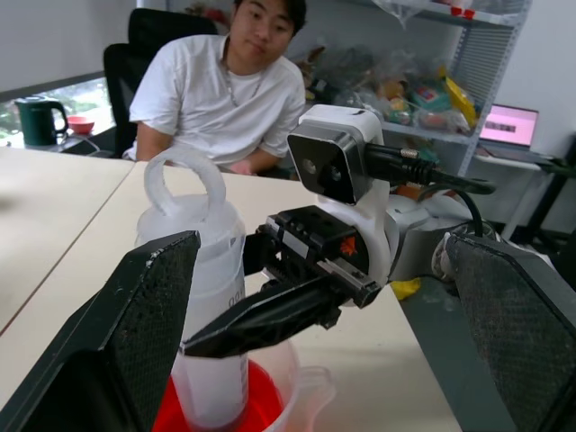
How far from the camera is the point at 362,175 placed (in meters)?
0.181

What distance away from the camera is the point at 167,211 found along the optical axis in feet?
0.480

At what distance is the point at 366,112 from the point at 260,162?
2.810 feet

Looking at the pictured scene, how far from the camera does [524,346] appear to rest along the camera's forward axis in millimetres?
69

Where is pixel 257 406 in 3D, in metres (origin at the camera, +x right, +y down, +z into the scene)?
(-0.021, 0.122, 0.227)

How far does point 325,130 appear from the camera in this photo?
18.0cm

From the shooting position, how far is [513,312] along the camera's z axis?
0.237ft

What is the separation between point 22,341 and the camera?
287mm

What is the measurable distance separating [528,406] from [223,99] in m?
0.946

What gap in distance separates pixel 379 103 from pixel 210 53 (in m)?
0.876

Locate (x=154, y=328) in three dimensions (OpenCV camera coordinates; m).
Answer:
(-0.028, 0.022, 0.072)

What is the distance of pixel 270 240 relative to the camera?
0.202 m

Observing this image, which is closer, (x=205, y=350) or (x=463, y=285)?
(x=463, y=285)

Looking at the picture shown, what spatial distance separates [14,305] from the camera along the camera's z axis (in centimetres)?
31.8

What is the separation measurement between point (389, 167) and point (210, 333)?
11.0 centimetres

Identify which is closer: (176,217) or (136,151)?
(176,217)

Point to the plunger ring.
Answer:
(184, 183)

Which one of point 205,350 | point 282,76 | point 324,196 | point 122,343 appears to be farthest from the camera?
point 282,76
